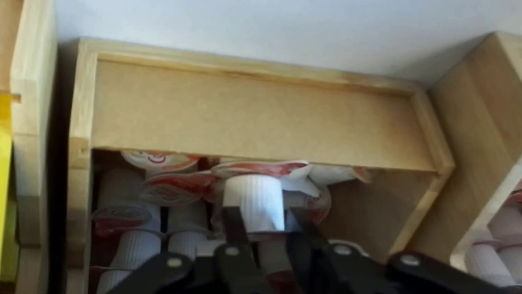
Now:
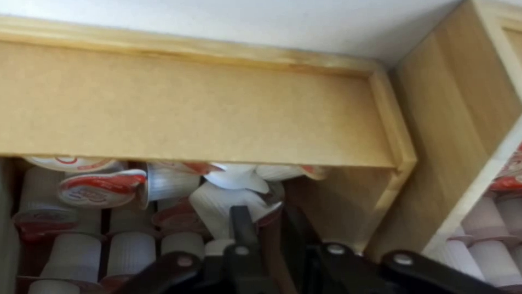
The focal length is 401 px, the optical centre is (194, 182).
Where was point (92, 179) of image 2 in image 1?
[172, 178]
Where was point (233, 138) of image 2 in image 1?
[301, 143]
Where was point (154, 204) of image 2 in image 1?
[210, 206]
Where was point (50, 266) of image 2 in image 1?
[118, 259]
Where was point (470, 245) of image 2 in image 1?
[499, 250]
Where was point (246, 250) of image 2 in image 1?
on the gripper
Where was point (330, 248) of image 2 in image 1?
on the gripper
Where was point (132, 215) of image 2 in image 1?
[193, 215]
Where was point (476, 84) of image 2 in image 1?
[505, 102]
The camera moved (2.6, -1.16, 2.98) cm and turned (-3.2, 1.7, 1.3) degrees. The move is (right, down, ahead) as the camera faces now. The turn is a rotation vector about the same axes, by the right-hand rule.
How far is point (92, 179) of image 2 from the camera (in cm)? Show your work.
Same point in image 1: (172, 178)
Lens distortion: small
Without the rotation = (172, 178) rotated by (3.2, -1.7, -1.3) degrees = (160, 156)
Shift in x = 160 − 92 = 68 px
Pixels from centre = 160 − 194 = -34 px
Depth = (focal length × move right − pixels from centre × move ahead) ÷ shift = (401 × 2.6 − (-34) × 2.98) ÷ 68 = (1042.6 − (-101.32)) ÷ 68 = 1143.92 ÷ 68 = 16.8 cm
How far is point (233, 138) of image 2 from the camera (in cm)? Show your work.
Same point in image 1: (301, 143)
Lens distortion: small
Without the rotation = (301, 143) rotated by (3.2, -1.7, -1.3) degrees = (288, 118)
Shift in x = 288 − 233 = 55 px
Pixels from centre = 288 − 194 = 94 px
Depth = (focal length × move right − pixels from centre × move ahead) ÷ shift = (401 × 2.6 − 94 × 2.98) ÷ 55 = (1042.6 − 280.12) ÷ 55 = 762.48 ÷ 55 = 13.9 cm
